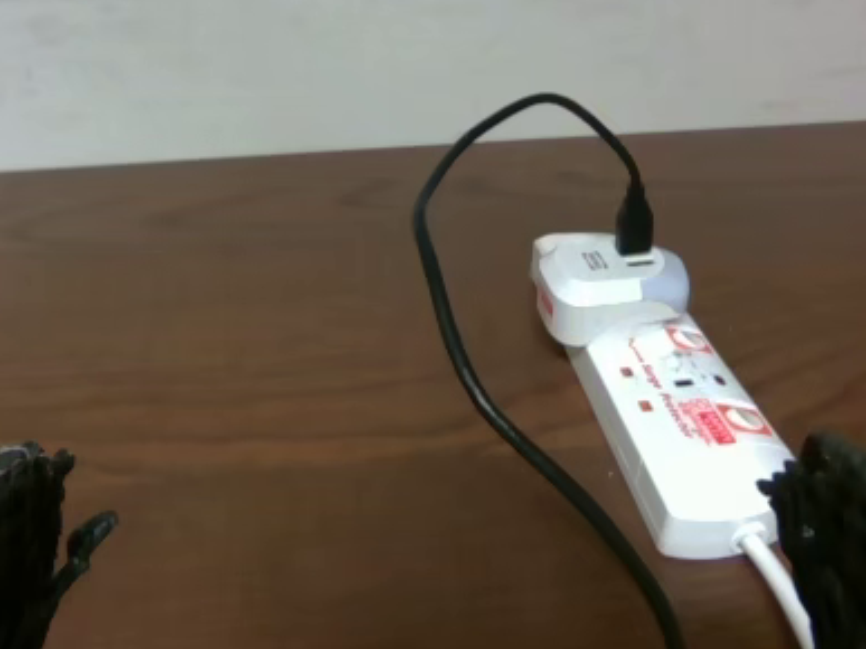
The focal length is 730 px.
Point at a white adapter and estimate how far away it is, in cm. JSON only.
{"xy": [694, 441], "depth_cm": 29.1}
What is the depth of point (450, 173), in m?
0.58
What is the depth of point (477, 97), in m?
0.61
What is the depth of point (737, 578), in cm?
26.4
